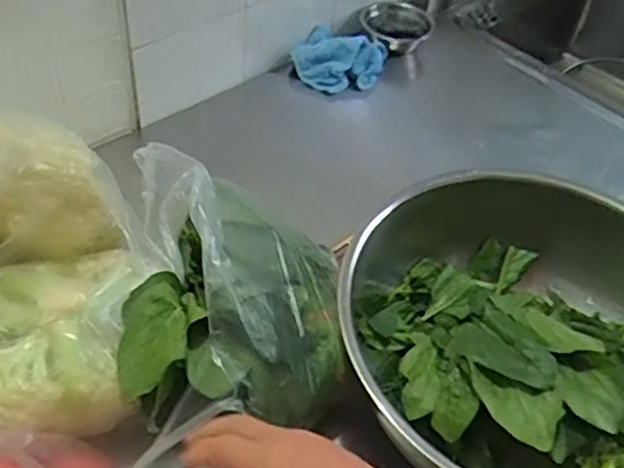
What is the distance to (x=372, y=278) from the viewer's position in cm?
77.0

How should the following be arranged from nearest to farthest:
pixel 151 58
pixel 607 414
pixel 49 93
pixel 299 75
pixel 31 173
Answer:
pixel 607 414 < pixel 31 173 < pixel 49 93 < pixel 151 58 < pixel 299 75

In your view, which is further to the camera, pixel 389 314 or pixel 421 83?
pixel 421 83

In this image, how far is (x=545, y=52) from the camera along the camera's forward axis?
1.69m

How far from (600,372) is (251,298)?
316 millimetres

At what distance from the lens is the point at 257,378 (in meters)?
0.58

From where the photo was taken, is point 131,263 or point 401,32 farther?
point 401,32

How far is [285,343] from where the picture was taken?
1.990 feet

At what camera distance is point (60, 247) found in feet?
2.28

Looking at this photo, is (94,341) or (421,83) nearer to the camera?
(94,341)

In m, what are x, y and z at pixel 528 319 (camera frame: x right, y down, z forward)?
(0.200, 0.079, 0.611)

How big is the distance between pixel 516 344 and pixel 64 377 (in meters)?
0.40

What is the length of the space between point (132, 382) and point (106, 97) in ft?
1.57

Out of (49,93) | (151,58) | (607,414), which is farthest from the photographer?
(151,58)

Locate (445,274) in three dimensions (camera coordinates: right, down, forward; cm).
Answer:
(14.4, 4.4, 70.8)

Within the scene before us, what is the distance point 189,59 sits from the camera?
0.99 m

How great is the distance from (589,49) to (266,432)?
1.49 m

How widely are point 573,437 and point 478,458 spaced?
0.08 metres

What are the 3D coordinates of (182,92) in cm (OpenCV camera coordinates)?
(-19.8, -21.7, 100.9)

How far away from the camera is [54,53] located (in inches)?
31.90

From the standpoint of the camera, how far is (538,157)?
3.550 ft

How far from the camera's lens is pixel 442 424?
562 mm

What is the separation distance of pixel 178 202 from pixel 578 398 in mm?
415
